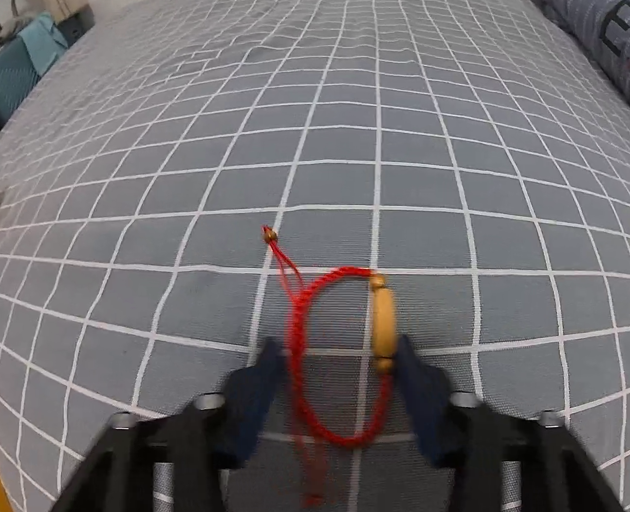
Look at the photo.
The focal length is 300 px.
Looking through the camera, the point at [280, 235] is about 14.8 centimeters away.
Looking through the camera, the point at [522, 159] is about 17.5 centimeters away.
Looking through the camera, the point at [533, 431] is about 5.3 centimeters away.
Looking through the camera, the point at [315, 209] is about 15.5 centimeters away.
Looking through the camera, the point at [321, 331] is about 11.9 centimeters away.
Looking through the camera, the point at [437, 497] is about 7.8 centimeters away.
